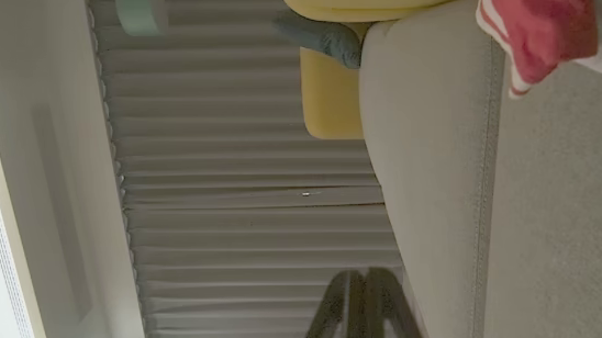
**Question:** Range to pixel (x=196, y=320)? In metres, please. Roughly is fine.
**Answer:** Pixel (x=196, y=320) lies at roughly 4.29 m from the camera.

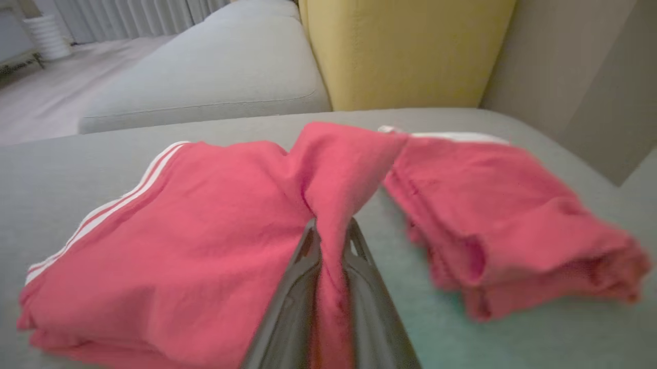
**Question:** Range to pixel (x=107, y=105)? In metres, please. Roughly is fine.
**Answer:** Pixel (x=107, y=105) lies at roughly 0.51 m from the camera.

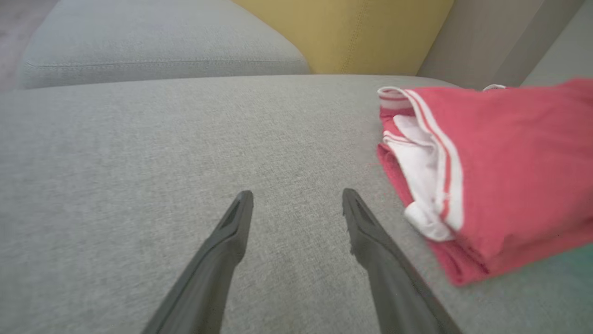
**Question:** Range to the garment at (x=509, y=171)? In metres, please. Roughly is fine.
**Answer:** The garment at (x=509, y=171) lies at roughly 0.14 m from the camera.

